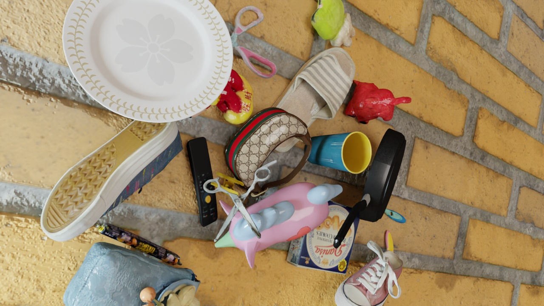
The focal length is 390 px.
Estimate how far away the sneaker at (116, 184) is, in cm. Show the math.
Opposite edges: (41, 227), (176, 124)
Real span across the view ≈ 25.0 cm
Apparent span = √((176 − 41)² + (227 − 124)²) = 170 px
Depth = focal length × real span / apparent span = 390 × 25.0 / 170 = 57.4 cm
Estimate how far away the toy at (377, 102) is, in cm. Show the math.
Opposite edges: (353, 80), (410, 102)
Real span across the view ≈ 13.0 cm
Apparent span = √((410 − 353)² + (102 − 80)²) = 61 px
Depth = focal length × real span / apparent span = 390 × 13.0 / 61 = 83.1 cm
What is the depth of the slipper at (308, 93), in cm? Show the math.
Opposite edges: (347, 53), (275, 150)
Real span across the view ≈ 24.1 cm
Apparent span = √((347 − 275)² + (150 − 53)²) = 121 px
Depth = focal length × real span / apparent span = 390 × 24.1 / 121 = 77.7 cm
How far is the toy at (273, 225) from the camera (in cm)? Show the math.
Opposite edges: (235, 247), (336, 184)
Real span across the view ≈ 20.7 cm
Apparent span = √((336 − 235)² + (247 − 184)²) = 119 px
Depth = focal length × real span / apparent span = 390 × 20.7 / 119 = 67.8 cm
